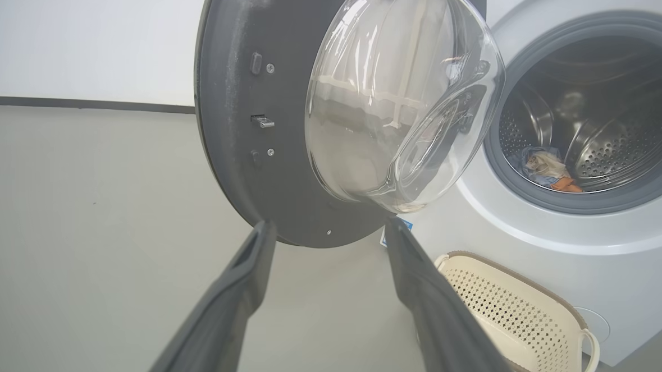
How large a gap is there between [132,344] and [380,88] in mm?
578

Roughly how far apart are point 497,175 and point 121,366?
2.463 feet

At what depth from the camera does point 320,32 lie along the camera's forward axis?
0.729ft

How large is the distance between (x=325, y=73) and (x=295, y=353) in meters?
0.48

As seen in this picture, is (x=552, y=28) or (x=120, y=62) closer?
(x=552, y=28)

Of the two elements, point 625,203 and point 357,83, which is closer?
point 357,83

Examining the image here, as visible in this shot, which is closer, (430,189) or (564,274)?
(430,189)

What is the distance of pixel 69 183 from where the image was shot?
32.46 inches

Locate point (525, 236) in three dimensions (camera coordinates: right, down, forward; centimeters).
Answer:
(38.7, 10.1, 52.6)

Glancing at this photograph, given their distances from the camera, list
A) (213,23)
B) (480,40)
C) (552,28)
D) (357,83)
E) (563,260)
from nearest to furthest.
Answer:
(213,23) < (357,83) < (480,40) < (552,28) < (563,260)

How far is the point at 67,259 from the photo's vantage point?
1.952ft

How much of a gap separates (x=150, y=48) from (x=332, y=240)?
4.215 ft

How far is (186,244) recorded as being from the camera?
26.54 inches

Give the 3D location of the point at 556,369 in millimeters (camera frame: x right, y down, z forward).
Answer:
(419, 343, 482)

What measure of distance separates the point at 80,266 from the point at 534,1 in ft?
3.23

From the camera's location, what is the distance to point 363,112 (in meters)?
0.25

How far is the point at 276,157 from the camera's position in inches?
10.26

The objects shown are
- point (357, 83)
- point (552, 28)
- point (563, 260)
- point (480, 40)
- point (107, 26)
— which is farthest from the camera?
point (107, 26)

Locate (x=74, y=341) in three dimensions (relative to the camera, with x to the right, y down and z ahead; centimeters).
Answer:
(-44.2, 26.9, 46.1)

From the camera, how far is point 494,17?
40.8cm

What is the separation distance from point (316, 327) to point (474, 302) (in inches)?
14.40

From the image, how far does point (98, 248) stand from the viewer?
24.95 inches

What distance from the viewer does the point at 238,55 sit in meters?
0.19
